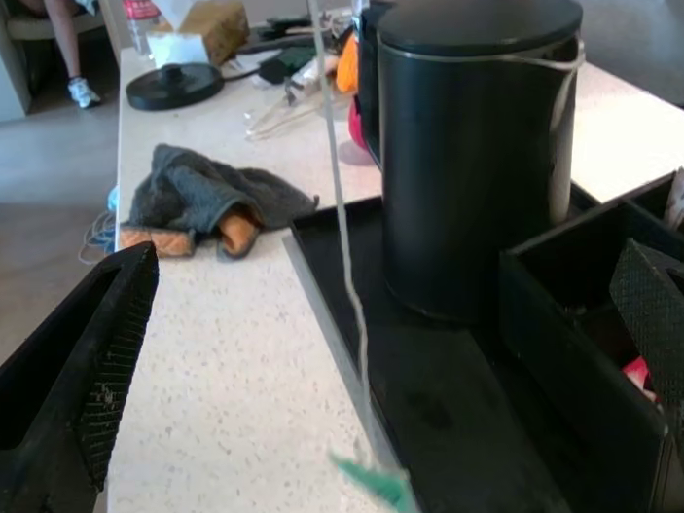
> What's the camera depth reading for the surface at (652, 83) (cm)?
approximately 84.9 centimeters
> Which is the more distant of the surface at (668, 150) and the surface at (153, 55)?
the surface at (153, 55)
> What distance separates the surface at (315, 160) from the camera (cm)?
approximately 67.9 centimeters
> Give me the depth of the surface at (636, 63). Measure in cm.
approximately 84.1 centimeters
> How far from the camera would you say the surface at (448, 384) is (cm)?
approximately 38.9 centimeters
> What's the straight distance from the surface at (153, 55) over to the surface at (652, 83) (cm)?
approximately 75.6 centimeters
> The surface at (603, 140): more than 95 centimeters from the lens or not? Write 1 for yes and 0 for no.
0
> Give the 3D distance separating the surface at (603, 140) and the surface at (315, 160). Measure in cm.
approximately 29.7 centimeters
